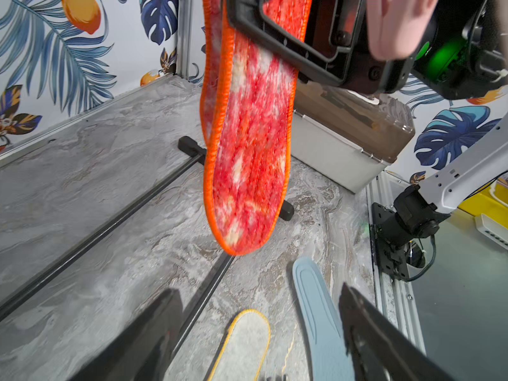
Prompt: Could you tell me the side and height adjustment to line the gripper up with the light blue insole at (330, 361) in millimeters?
Response: right by 106 and down by 290

Prompt: would 80 millimeters of forward travel leave the gripper short of the light blue insole at (330, 361)
(yes/no)
Response: yes

